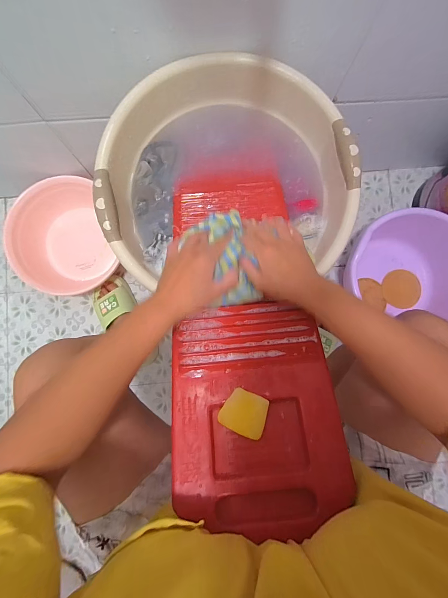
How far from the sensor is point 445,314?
2.635ft

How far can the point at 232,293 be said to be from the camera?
1.230 ft

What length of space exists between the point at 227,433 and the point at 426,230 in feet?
2.596

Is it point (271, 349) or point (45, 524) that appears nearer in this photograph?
point (45, 524)

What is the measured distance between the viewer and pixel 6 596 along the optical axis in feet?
0.579

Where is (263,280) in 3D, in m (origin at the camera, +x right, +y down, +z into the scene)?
(0.051, -0.024, 0.365)

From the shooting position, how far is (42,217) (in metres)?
0.832

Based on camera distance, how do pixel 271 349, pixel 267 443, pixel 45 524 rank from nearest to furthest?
pixel 45 524 < pixel 267 443 < pixel 271 349

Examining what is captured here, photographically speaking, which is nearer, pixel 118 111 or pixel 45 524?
pixel 45 524

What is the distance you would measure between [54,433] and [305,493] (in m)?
0.264

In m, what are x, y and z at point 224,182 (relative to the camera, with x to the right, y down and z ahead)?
(0.001, -0.217, 0.521)

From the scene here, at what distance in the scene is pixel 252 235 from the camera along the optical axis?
0.404 m

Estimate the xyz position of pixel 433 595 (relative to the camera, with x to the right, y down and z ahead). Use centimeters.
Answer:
(12.4, 17.4, 16.7)

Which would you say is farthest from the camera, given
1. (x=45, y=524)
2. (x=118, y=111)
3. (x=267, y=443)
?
(x=118, y=111)

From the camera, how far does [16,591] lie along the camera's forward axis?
0.182 metres

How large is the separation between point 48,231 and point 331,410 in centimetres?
90.0

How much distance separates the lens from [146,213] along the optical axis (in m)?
0.510

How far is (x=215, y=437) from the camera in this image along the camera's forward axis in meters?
0.336

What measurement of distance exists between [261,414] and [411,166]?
105.3 centimetres

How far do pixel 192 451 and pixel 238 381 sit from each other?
0.303 ft

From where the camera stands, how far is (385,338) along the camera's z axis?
29.7cm

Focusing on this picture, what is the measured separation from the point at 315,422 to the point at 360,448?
151 millimetres

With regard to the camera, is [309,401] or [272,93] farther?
[272,93]
